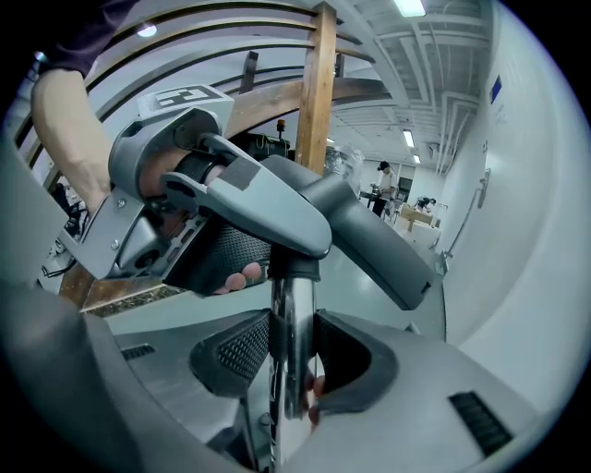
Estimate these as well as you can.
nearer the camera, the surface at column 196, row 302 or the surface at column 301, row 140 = surface at column 196, row 302
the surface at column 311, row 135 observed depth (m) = 0.767
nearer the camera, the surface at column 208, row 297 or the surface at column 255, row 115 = surface at column 255, row 115
